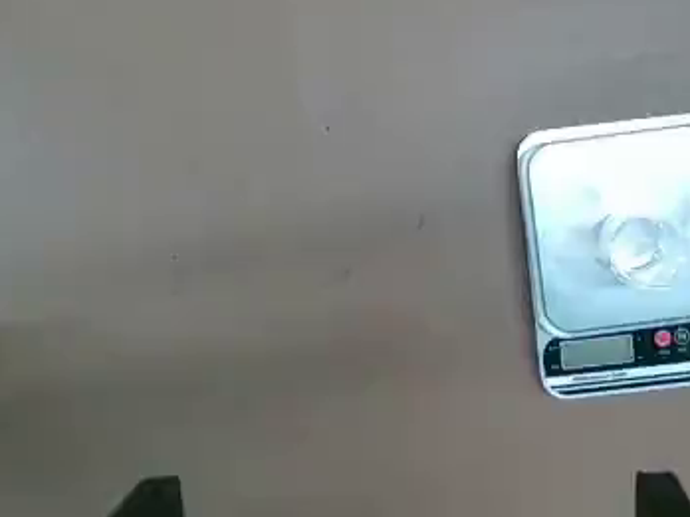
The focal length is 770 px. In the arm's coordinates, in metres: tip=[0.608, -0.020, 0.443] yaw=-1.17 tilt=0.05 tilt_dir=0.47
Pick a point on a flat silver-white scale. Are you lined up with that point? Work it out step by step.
Flat silver-white scale: pixel (572, 284)
Where the gripper would land: (451, 241)
Gap right in the picture ≈ 0.089 m
Gap up in the picture ≈ -0.029 m
Picture right, in the arm's axes = (cos(yaw), sin(yaw)) = (cos(-1.17), sin(-1.17)) = (0.390, -0.921)
Picture up, in the arm's axes = (-sin(yaw), cos(yaw)) = (0.921, 0.390)
Move = gap right · picture right + gap up · picture up = 0.089 · (0.390, -0.921) + (-0.029) · (0.921, 0.390) = (0.008, -0.093) m
Goal = tip + move = (0.608, -0.020) + (0.008, -0.093) = (0.616, -0.113) m
Distance to move = √(0.008² + (-0.093)²) = 0.093 m
Lined up (within 0.02 m)? 0.093 ≥ 0.02, so no
